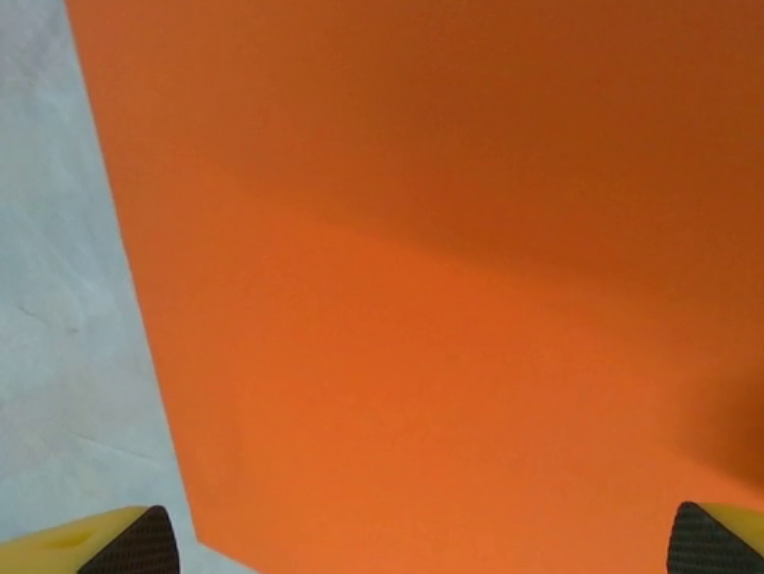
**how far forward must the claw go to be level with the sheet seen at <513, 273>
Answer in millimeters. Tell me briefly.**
38 millimeters or so.

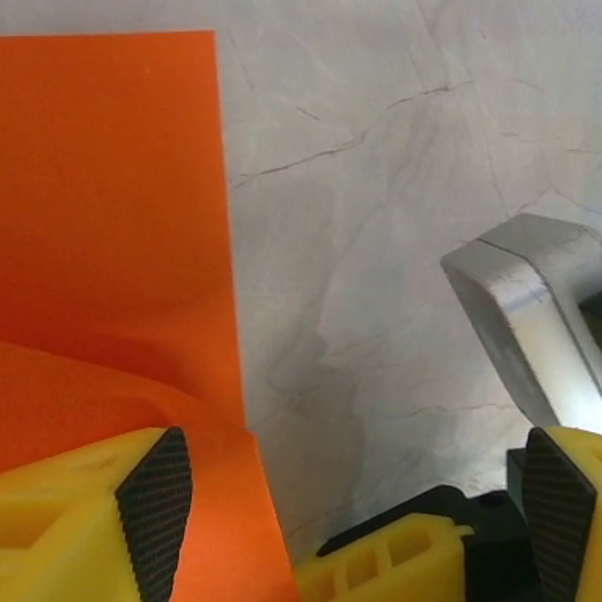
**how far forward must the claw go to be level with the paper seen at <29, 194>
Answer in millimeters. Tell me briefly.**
13 millimeters or so.

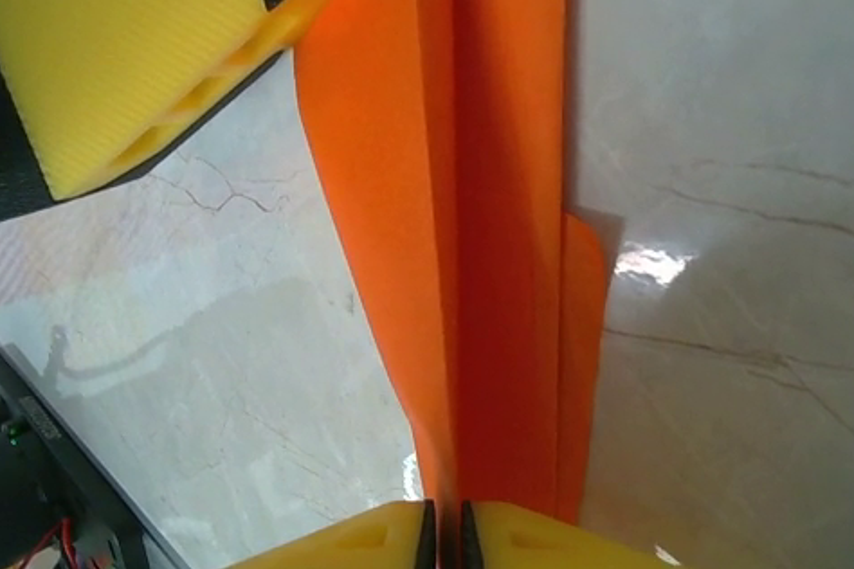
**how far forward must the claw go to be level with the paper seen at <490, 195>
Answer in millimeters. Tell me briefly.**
11 millimeters or so.

